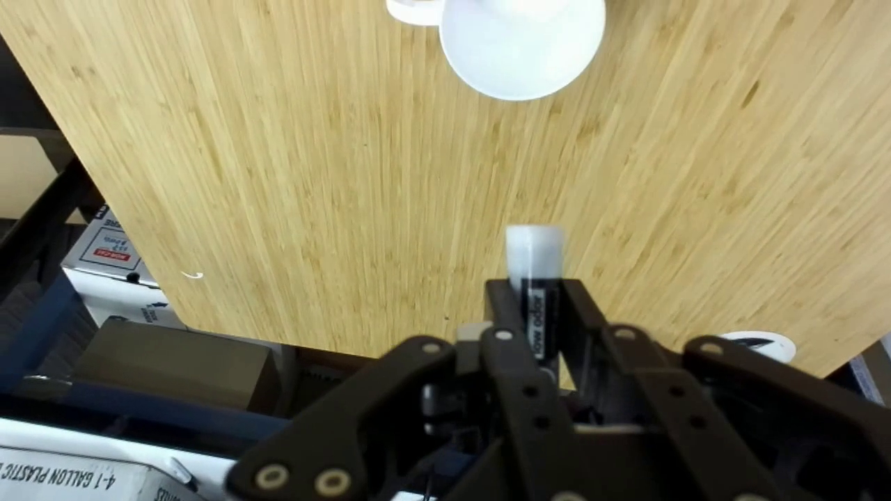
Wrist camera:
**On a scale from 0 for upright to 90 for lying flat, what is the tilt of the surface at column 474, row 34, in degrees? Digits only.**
87

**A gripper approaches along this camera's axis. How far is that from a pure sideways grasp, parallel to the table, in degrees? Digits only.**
40

